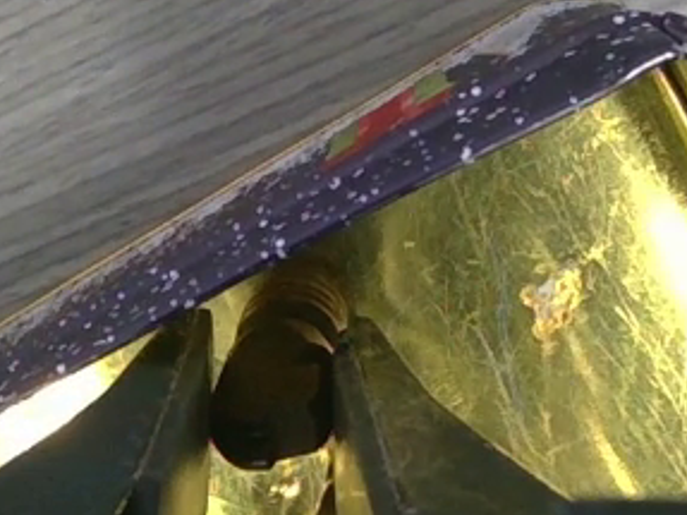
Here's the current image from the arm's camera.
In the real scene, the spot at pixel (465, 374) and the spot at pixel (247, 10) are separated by 2.7 in, point to point.
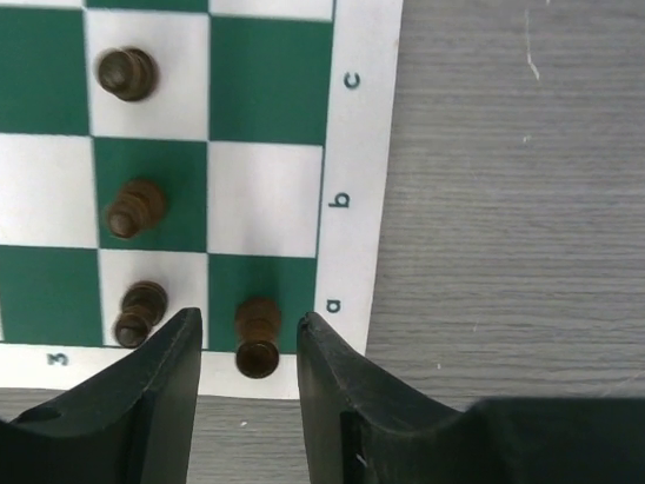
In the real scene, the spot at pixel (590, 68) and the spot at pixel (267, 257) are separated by 4.6 in, point to point.
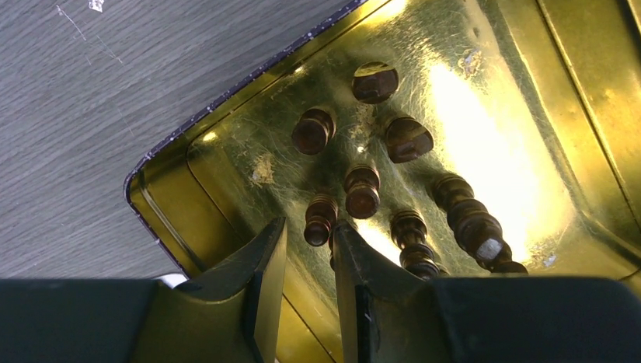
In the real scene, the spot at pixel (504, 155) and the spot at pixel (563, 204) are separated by 1.5 in, point to point.
